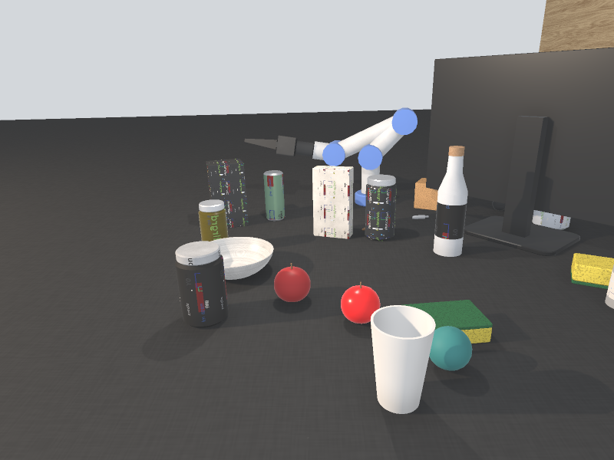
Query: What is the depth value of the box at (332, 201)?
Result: 39.6 in
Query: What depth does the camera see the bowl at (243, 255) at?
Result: 35.9 in
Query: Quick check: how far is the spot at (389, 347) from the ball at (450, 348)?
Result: 4.8 in
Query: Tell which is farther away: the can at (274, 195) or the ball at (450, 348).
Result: The can
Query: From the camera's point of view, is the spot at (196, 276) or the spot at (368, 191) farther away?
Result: The spot at (368, 191)
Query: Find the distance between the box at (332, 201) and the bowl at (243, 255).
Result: 9.9 in
